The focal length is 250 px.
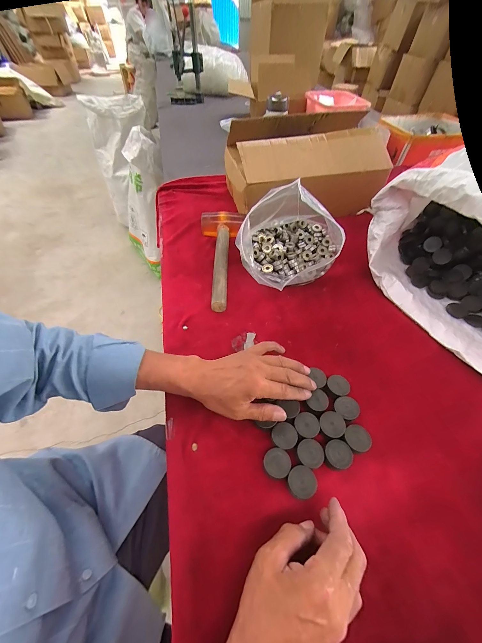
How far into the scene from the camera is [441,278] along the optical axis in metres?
0.52

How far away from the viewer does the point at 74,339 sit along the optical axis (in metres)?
0.34

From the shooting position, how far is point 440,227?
1.788 ft

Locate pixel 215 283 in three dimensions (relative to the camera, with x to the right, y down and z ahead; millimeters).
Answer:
(-48, -71, 481)

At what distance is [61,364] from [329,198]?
67.3 cm

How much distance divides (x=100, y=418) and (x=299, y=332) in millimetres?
1037

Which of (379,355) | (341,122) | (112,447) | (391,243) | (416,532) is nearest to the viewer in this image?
(416,532)

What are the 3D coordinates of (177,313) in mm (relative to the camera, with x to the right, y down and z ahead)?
(-120, -15, 479)

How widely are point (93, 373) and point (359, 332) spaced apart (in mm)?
423

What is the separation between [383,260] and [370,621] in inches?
21.24

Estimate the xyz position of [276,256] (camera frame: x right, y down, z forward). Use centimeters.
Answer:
(7.2, -12.9, 50.5)

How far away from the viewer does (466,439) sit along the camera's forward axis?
0.34 metres

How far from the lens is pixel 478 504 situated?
0.29 metres

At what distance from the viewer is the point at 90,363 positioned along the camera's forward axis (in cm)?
33.0

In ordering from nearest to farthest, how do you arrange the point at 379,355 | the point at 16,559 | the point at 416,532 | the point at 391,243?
the point at 16,559 → the point at 416,532 → the point at 379,355 → the point at 391,243

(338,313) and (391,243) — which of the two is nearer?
(338,313)

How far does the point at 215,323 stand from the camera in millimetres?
460

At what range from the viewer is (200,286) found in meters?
0.52

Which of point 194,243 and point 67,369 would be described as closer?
point 67,369

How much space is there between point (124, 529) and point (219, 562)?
213 mm

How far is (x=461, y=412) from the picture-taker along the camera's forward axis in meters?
0.36

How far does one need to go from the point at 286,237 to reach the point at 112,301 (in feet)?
4.04

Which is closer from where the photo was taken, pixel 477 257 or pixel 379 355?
pixel 379 355
